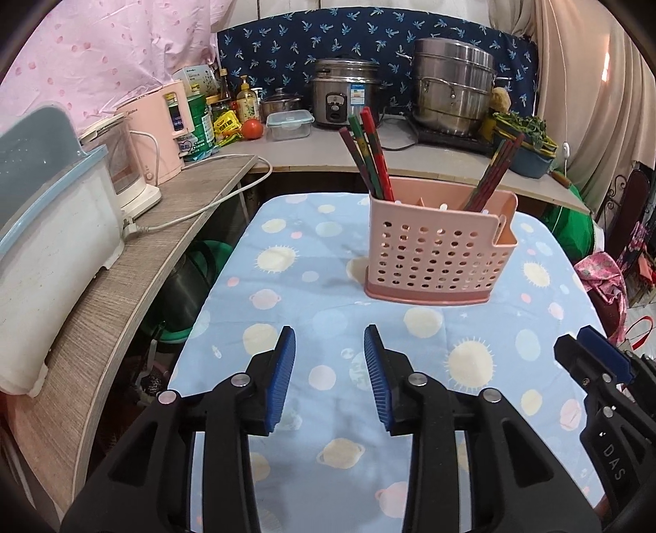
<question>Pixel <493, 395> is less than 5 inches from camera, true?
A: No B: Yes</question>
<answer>B</answer>
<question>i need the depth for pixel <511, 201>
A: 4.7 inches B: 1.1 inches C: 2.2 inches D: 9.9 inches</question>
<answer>D</answer>
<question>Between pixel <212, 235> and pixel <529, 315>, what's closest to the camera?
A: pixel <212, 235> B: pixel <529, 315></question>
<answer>B</answer>
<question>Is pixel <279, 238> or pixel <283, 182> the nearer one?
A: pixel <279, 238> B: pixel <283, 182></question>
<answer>A</answer>
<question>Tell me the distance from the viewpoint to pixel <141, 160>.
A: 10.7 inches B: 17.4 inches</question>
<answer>B</answer>
